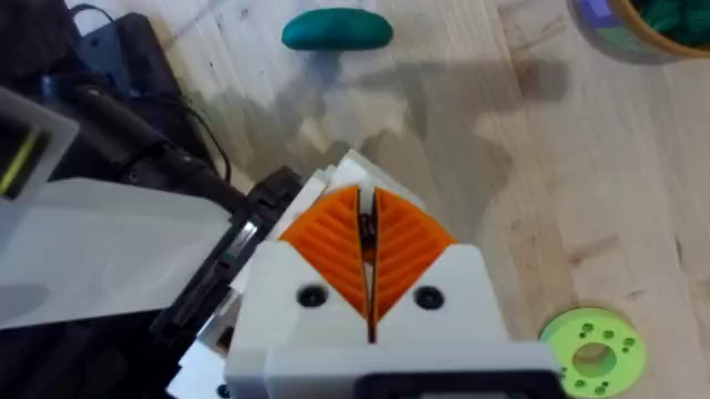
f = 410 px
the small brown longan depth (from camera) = Not visible.
